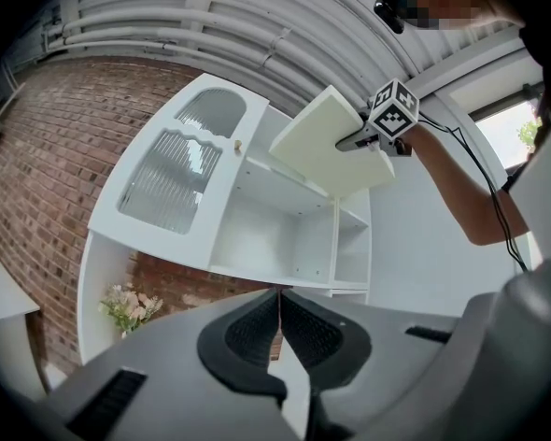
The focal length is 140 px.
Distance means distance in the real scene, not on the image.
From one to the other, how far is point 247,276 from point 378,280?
0.961 metres

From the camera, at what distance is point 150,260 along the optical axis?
0.454 metres

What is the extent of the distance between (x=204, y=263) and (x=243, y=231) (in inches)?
12.47

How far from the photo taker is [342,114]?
0.245 m

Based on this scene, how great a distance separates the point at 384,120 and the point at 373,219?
1016mm

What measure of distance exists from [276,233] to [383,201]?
0.938 metres

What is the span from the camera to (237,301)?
85 mm

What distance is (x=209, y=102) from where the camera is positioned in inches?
14.42

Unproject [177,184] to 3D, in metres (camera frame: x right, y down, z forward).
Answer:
(-0.229, -0.085, 0.289)

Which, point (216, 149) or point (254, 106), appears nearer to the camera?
point (216, 149)

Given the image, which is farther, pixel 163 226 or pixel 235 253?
pixel 235 253

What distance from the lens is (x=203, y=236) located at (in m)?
0.288

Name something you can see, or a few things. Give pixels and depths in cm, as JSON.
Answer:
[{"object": "board", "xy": [329, 141], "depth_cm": 31.4}]

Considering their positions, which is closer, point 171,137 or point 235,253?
point 171,137

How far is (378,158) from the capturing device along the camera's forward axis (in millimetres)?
318

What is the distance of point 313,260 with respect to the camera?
21.78 inches

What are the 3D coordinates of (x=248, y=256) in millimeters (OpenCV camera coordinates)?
(-113, 152, 581)

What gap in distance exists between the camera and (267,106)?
0.498 metres
